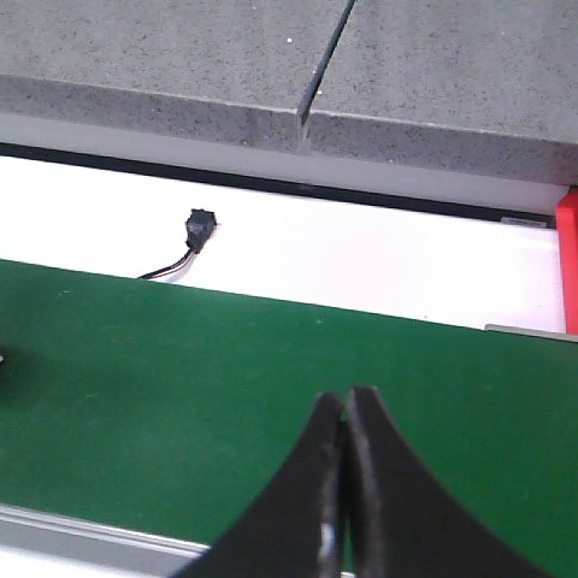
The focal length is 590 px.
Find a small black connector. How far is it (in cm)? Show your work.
Location: (201, 223)
Edge pixels: (190, 248), (206, 211)
Size in the image = sqrt((206 - 190)^2 + (248 - 211)^2) = 40 px
Actual size: about 3.5 cm
Depth = focal length * actual size / size in the image = 590 * 3.5 / 40 = 51.6 cm
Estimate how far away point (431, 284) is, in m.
0.472
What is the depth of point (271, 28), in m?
0.557
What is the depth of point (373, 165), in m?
0.508
